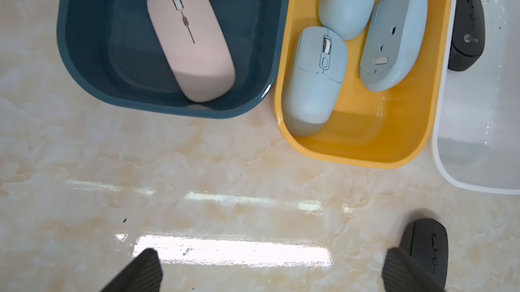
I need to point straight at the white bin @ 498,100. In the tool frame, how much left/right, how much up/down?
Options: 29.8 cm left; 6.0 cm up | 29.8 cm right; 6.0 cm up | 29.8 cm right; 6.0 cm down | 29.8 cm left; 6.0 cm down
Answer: 29.8 cm right; 6.0 cm down
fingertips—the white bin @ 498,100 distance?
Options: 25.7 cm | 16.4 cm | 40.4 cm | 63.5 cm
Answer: 40.4 cm
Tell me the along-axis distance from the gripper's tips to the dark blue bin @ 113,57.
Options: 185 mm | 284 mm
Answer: 185 mm
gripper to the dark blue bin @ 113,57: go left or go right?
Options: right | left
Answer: left
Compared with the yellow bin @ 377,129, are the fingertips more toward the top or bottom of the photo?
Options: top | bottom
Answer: bottom
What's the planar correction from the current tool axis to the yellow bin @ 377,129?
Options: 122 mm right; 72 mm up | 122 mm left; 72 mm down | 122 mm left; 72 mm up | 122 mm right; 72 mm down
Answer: 122 mm right; 72 mm down
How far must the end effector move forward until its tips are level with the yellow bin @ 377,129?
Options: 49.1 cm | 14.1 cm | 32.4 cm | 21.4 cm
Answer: 21.4 cm
